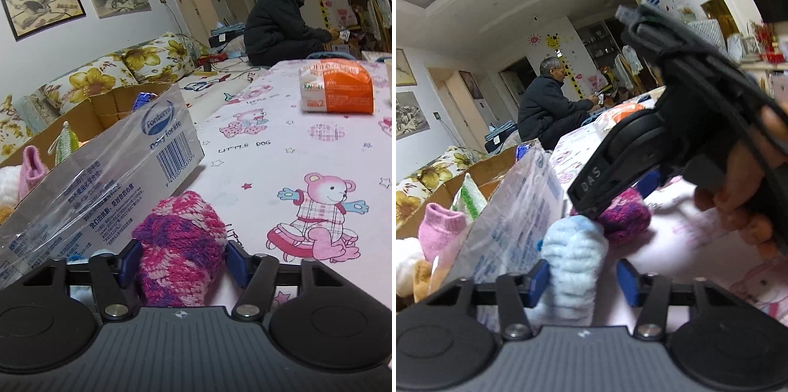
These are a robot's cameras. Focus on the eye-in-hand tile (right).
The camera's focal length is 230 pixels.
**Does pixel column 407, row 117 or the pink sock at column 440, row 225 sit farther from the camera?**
pixel column 407, row 117

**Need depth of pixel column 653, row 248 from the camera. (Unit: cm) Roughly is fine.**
18

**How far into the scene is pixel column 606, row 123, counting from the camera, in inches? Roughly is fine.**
18

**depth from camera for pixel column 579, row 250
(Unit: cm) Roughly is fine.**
13

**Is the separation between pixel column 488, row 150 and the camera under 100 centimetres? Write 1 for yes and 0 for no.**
0

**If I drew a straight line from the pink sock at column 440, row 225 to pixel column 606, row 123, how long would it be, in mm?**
372

